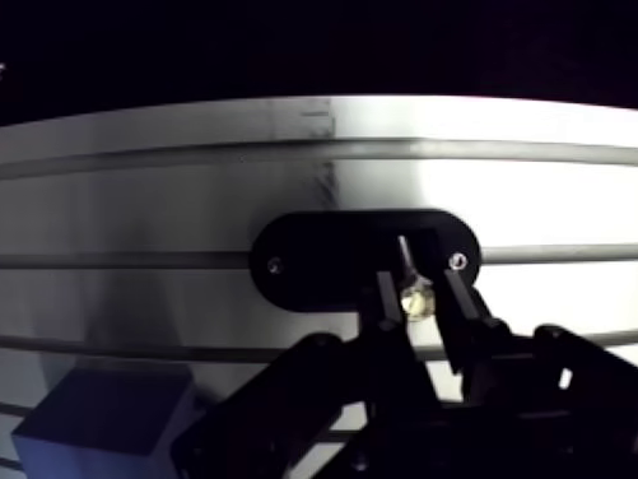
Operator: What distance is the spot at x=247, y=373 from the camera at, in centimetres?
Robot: 24.2 centimetres
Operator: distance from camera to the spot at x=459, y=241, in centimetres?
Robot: 21.2 centimetres
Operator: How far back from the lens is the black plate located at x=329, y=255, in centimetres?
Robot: 21.6 centimetres
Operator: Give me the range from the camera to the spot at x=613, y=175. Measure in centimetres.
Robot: 20.9 centimetres
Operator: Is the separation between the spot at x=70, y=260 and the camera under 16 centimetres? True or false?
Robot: false
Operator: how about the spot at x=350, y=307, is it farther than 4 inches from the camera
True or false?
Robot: true
